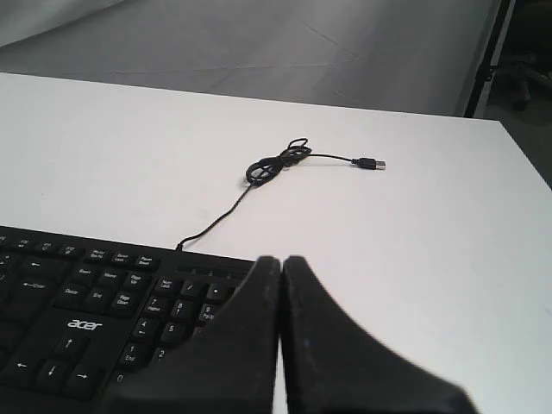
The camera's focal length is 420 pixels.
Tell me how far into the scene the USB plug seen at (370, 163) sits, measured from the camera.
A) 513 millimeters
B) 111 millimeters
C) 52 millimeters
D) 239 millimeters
A
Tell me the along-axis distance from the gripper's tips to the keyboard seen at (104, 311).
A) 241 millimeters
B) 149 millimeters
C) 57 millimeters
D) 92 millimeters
B
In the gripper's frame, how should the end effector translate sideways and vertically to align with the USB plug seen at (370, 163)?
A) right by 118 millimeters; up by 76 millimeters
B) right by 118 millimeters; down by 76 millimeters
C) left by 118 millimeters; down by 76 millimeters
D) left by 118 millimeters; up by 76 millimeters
B
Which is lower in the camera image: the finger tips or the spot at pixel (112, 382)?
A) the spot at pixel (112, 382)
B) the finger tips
A
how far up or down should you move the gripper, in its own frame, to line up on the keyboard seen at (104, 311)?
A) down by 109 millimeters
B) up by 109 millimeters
A
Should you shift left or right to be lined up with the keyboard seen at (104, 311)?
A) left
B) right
A
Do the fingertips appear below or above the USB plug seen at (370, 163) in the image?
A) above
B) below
B
